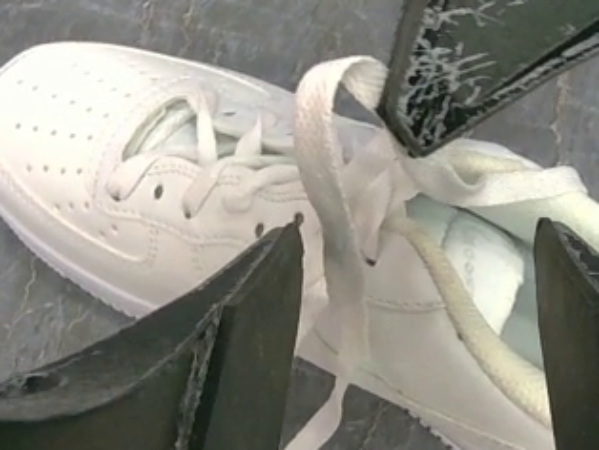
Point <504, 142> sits 12.3 inches from the camera.
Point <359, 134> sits 8.5 inches from the camera.
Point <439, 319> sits 7.0 inches from the camera.
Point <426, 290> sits 6.9 inches from the camera.
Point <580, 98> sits 12.5 inches from the camera.
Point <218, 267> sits 8.9 inches from the camera.
